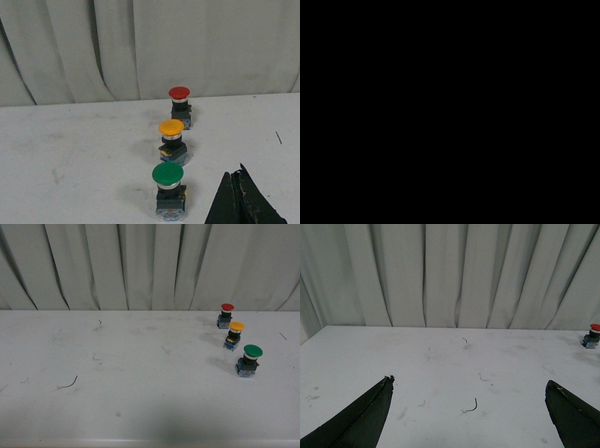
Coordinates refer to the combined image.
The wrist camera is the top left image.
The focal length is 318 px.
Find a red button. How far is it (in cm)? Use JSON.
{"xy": [179, 105], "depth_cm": 56.5}
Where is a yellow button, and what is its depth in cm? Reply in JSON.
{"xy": [173, 138], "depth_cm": 46.7}
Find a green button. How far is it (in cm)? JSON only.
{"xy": [169, 190], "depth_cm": 38.1}
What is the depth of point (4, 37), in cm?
59.9
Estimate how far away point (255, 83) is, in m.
0.68
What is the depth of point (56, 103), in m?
0.69
